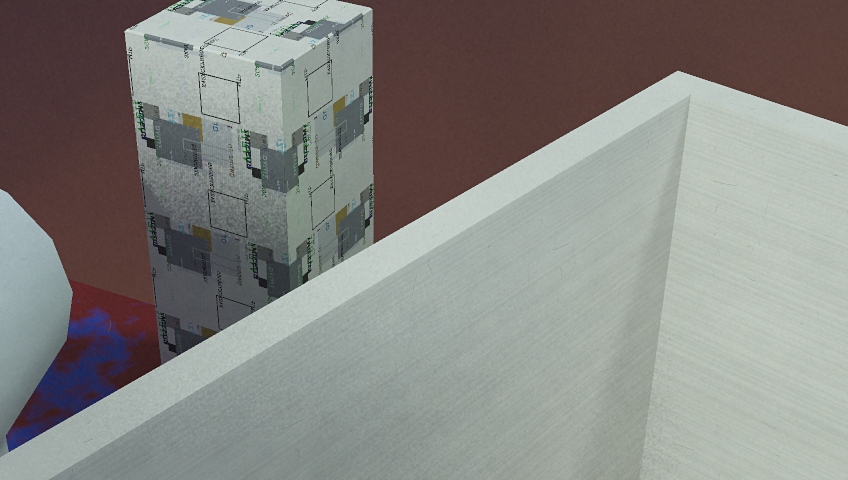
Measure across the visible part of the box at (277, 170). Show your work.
Physical size ≈ 9.8 cm
Edge pixels: (142, 185), (372, 160)
Size in pixels = √((372 − 142)² + (185 − 160)²) = 231 px
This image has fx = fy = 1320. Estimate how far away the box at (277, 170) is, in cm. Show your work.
Distance from the camera = focal length × physical size / size in pixels = 1320 × 9.8 / 231 = 56.0 cm
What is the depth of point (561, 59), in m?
2.83
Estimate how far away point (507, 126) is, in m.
2.55
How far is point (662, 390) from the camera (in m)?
0.47
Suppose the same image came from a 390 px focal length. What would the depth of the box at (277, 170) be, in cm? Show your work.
Distance from the camera = focal length × physical size / size in pixels = 390 × 9.8 / 231 = 16.5 cm
